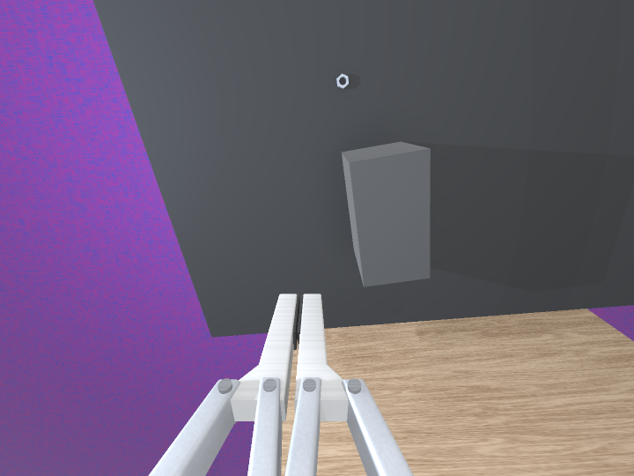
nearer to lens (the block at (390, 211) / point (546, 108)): The block at (390, 211).
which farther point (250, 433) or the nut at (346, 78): Point (250, 433).
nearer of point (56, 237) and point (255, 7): Point (255, 7).
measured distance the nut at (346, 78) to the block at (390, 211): 123 millimetres.
